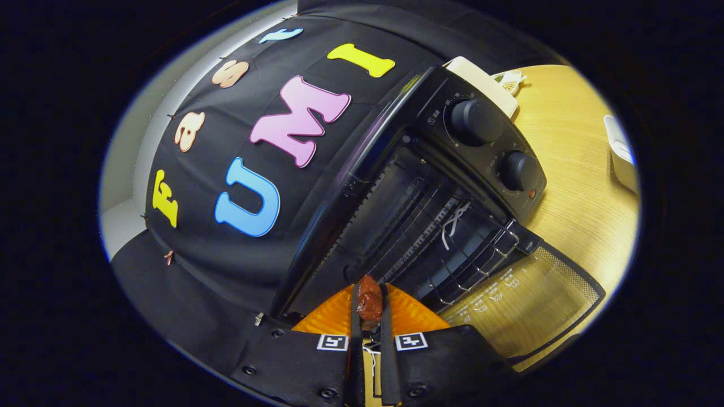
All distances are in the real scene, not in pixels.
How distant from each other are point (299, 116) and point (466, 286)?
758mm

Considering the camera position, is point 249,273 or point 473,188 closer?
point 473,188

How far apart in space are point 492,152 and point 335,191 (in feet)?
0.391

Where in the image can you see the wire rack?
[481,255]

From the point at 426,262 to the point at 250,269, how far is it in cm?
86.7

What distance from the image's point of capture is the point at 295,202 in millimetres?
688

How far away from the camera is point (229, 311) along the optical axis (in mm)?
563

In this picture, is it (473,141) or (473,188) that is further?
(473,188)

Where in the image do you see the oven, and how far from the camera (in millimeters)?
(396, 187), 347 millimeters

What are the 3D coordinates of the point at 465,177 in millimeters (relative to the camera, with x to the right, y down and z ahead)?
(72, -28, 121)

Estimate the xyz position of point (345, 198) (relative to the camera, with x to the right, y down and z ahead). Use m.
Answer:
(-0.013, -0.009, 0.115)

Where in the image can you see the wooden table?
[570,170]

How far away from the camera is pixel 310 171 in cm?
66.1

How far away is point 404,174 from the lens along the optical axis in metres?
0.334

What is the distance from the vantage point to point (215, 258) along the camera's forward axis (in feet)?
2.318

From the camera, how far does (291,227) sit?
0.713 metres

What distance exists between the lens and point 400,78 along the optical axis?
557mm

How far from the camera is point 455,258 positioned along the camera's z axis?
0.620 ft

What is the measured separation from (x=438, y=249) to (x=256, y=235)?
75.9 centimetres

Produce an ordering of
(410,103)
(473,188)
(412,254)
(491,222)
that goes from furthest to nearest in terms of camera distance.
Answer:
(412,254) > (491,222) > (473,188) > (410,103)
